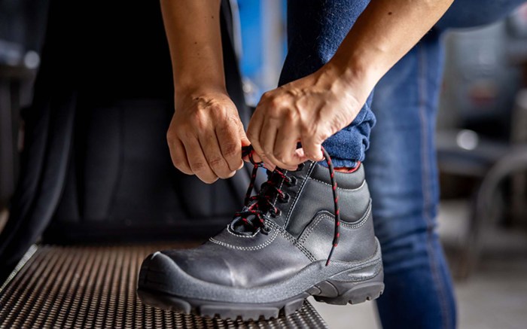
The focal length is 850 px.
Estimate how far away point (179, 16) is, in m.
1.118
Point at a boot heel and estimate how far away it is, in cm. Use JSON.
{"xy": [351, 291], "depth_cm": 105.3}
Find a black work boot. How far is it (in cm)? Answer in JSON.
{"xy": [278, 251], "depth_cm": 100.5}
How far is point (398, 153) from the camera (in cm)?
131.9
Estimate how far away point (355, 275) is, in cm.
106.2
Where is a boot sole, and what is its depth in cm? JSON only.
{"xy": [270, 309], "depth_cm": 97.4}
